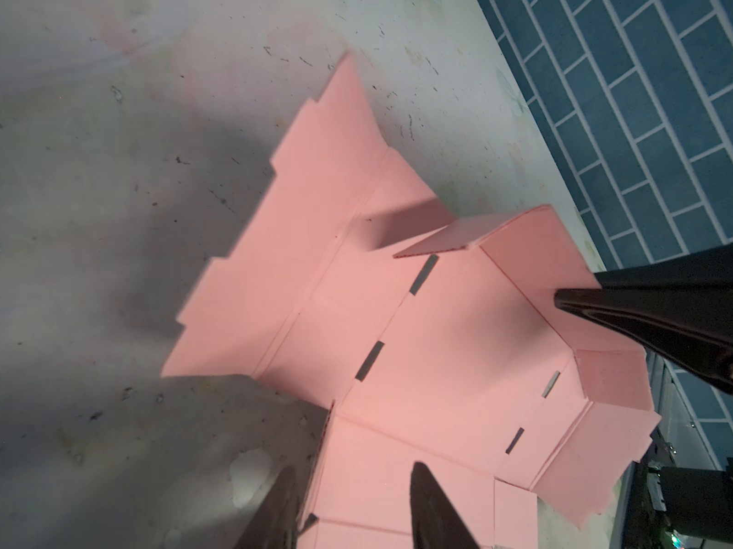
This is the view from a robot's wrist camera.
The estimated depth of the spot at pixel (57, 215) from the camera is 4.7 inches.
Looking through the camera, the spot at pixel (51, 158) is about 4.9 inches away.
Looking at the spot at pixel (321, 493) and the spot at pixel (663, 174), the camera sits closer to the spot at pixel (321, 493).
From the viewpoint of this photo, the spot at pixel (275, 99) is 8.3 inches away.
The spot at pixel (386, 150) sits 4.6 inches from the camera.
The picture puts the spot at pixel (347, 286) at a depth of 4.9 inches.
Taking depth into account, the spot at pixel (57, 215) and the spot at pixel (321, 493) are 5.9 inches apart.
